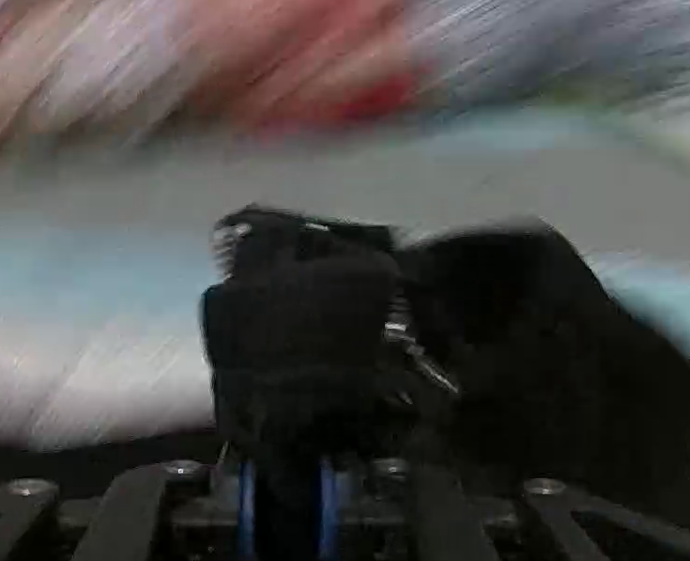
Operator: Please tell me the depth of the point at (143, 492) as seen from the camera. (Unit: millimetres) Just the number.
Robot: 88
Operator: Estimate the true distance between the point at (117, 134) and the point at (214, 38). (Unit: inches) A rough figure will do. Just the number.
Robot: 6
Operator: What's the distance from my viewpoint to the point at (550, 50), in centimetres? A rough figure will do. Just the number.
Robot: 69
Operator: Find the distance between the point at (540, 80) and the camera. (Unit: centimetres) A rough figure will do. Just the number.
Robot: 70
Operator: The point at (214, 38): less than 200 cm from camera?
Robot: yep
